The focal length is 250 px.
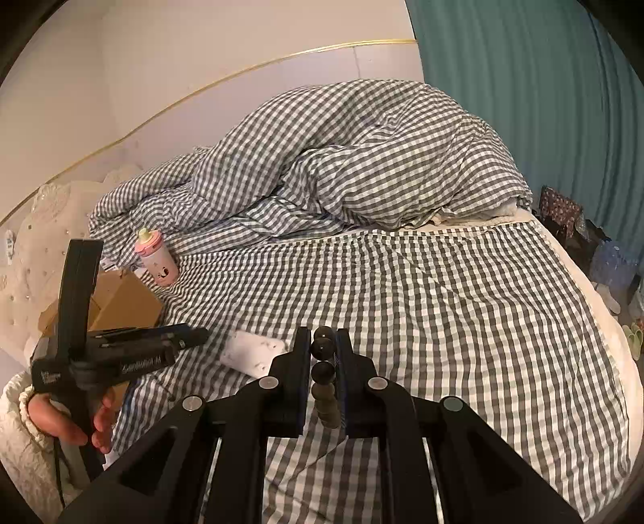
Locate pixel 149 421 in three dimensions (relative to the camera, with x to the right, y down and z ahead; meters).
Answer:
(-0.271, 0.237, 0.265)

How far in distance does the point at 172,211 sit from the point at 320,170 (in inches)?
16.84

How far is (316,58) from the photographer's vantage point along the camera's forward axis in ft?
3.04

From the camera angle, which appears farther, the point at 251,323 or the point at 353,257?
the point at 353,257

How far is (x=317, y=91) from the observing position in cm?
43.4

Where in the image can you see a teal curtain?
(543, 101)

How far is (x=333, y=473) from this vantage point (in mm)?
195

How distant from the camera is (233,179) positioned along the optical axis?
1.688ft

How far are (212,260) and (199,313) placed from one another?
20.1 centimetres

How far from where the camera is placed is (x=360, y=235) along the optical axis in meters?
0.51

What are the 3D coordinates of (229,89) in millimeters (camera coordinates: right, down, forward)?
(-530, -1030, 1064)

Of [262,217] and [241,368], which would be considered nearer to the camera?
[241,368]

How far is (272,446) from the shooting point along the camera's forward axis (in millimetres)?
234

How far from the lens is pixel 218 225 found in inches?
24.46

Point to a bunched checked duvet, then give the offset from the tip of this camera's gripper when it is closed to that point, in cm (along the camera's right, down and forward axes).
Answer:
[342,161], offset (3.8, -24.6, 31.8)

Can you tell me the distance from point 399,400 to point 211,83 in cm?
163.8

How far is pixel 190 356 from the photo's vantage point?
0.37 meters

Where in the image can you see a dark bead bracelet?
(323,363)

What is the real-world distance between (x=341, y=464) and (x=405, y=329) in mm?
195

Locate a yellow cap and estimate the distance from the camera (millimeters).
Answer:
(144, 234), 514 millimeters

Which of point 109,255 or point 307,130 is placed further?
point 109,255
